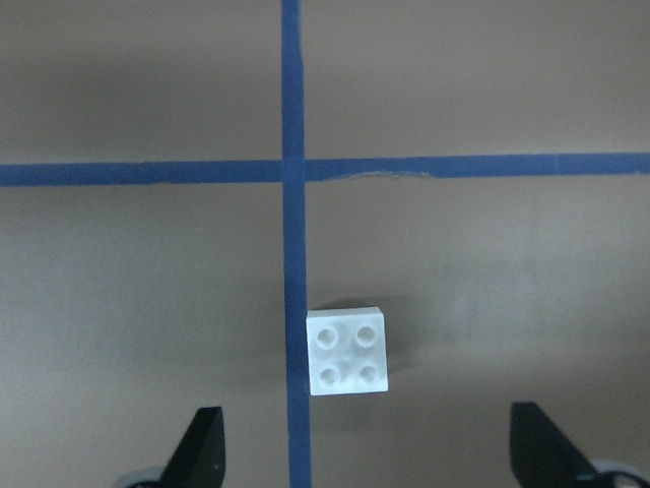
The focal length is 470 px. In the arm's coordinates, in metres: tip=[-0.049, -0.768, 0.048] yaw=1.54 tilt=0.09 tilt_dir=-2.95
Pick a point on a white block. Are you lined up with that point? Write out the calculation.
White block: at (346, 340)
Where the gripper would land: (359, 383)
Offset right in the image ~ -0.006 m
Offset up in the image ~ 0.018 m
Image right, in the arm's axes = (cos(yaw), sin(yaw)) = (cos(1.54), sin(1.54)) = (0.031, 1.000)
Image up, in the arm's axes = (-sin(yaw), cos(yaw)) = (-1.000, 0.031)
Move = offset right * image right + offset up * image up = -0.006 * (0.031, 1.000) + 0.018 * (-1.000, 0.031) = (-0.018, -0.005) m
New position = tip + move = (-0.049, -0.768) + (-0.018, -0.005) = (-0.067, -0.773) m
Distance to move = sqrt((-0.018)**2 + (-0.005)**2) = 0.019 m
Lined up (within 0.02 m)? 0.019 < 0.02, so yes
